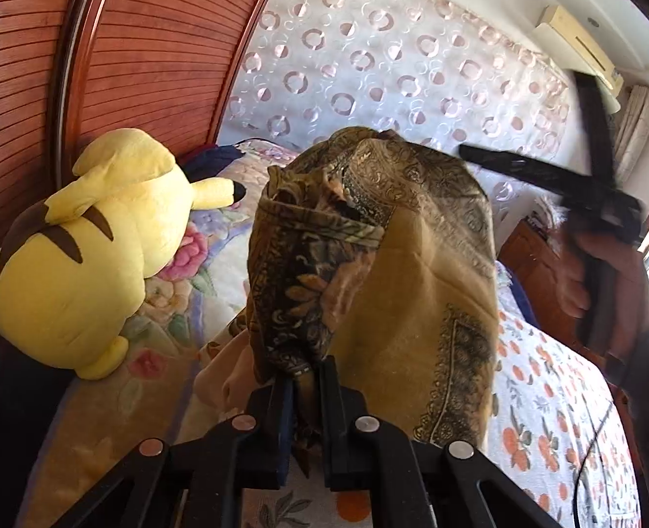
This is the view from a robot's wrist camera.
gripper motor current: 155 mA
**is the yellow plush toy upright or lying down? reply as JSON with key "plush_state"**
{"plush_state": "lying down"}

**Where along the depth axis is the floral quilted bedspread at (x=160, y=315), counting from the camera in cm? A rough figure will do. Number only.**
38

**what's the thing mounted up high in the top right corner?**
a wall air conditioner

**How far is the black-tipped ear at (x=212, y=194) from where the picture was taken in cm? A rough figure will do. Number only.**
50

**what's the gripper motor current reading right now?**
The gripper motor current is 155 mA.

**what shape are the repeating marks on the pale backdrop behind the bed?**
round, ring-like circles

